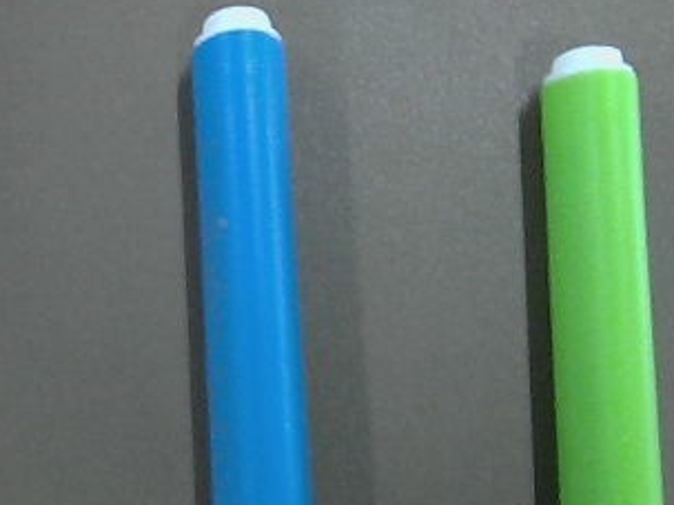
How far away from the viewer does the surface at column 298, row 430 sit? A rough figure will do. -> Around 157mm.
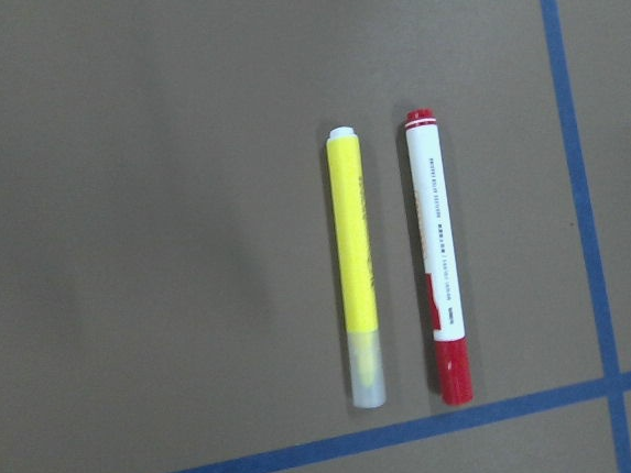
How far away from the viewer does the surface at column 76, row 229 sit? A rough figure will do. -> Around 238mm.
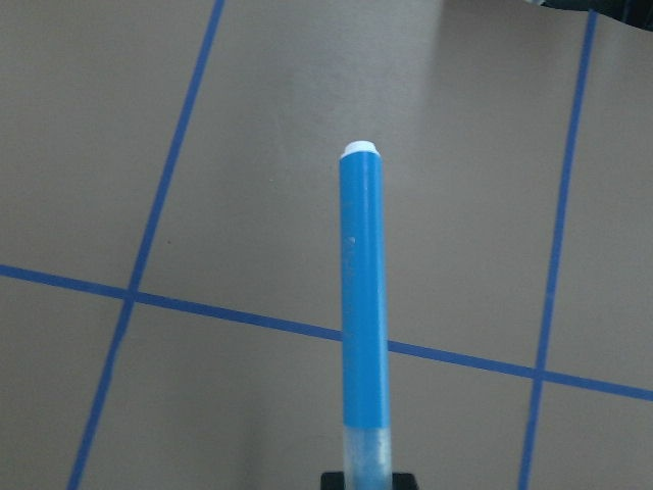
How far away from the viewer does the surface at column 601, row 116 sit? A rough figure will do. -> Around 510mm.
